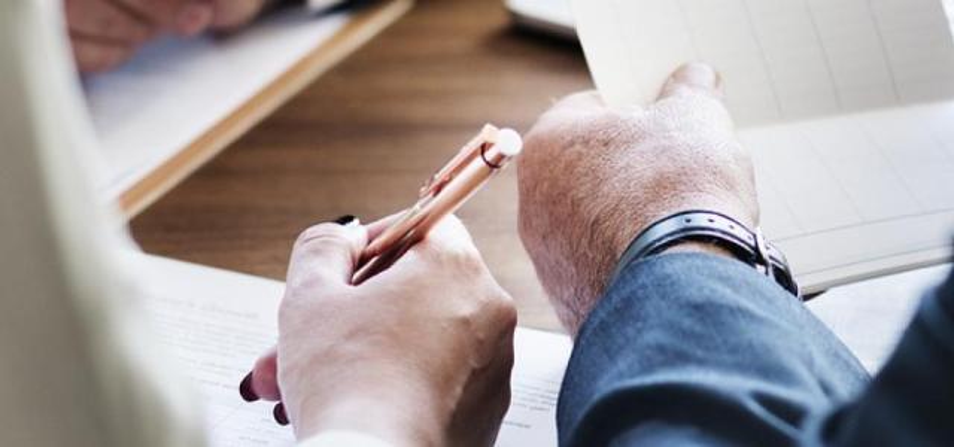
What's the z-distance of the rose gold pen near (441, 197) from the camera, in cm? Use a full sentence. The rose gold pen near (441, 197) sits 77.0 centimeters from the camera.
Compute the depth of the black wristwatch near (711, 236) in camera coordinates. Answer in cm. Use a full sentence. The black wristwatch near (711, 236) appears at a camera distance of 74.9 centimeters.
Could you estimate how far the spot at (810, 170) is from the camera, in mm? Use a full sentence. From the viewpoint of this photo, the spot at (810, 170) is 887 millimeters away.
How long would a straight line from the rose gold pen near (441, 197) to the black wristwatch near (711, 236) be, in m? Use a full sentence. As the crow flies, the rose gold pen near (441, 197) to the black wristwatch near (711, 236) is 0.105 meters.
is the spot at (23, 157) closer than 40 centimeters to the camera No
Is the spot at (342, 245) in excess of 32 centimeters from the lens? Yes
